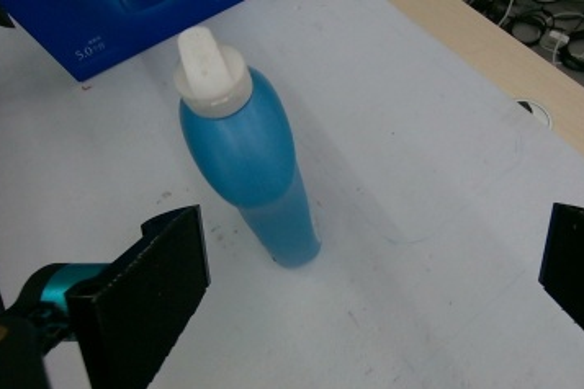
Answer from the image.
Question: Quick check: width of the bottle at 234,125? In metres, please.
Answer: About 0.045m.

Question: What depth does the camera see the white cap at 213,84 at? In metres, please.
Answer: About 0.139m.

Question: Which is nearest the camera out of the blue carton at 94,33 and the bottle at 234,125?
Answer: The bottle.

